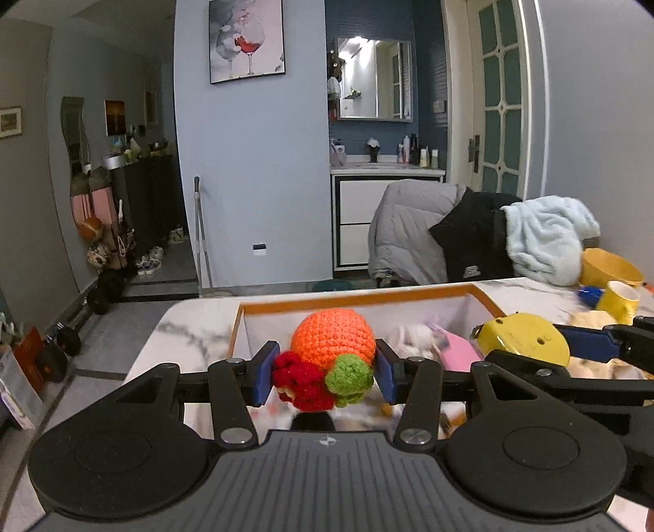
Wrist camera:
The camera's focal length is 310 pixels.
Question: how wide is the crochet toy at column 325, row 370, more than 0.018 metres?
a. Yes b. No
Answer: a

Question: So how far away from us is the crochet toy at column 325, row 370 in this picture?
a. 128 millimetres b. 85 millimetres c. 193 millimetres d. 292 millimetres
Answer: a

